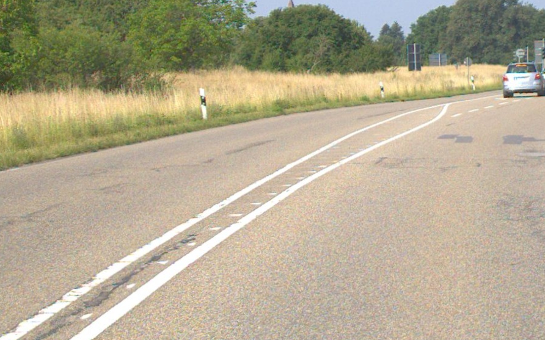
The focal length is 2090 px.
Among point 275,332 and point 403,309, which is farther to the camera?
point 403,309

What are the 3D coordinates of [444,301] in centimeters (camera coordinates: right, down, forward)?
(117, 90, 1429)

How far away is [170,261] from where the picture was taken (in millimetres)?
16953

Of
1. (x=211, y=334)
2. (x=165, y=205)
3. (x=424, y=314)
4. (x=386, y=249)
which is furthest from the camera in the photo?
(x=165, y=205)

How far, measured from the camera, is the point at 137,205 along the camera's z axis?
23.6m

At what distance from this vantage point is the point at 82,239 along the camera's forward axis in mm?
18890

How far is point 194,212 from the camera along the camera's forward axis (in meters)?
22.6

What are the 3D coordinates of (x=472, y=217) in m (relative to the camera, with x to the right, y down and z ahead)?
(2.13, 0.50, 22.24)

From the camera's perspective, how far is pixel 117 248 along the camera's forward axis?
18244mm

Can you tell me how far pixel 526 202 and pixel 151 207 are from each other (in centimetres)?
467

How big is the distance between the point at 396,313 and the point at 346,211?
9.30 meters

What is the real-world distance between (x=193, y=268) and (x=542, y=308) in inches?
130

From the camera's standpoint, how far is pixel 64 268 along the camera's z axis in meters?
16.3

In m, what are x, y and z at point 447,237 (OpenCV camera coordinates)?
(1.65, 0.63, 19.65)

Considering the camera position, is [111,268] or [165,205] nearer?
[111,268]

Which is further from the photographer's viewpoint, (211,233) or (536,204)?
(536,204)

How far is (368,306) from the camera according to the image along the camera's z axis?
46.3ft

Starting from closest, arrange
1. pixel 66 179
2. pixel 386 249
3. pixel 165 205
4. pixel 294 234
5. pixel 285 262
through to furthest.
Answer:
pixel 285 262
pixel 386 249
pixel 294 234
pixel 165 205
pixel 66 179

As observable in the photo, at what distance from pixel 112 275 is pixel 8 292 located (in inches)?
48.8

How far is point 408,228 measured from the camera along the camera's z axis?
68.4 feet

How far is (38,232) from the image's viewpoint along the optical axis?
64.0 ft

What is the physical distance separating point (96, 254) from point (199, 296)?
125 inches

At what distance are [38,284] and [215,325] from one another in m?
2.62
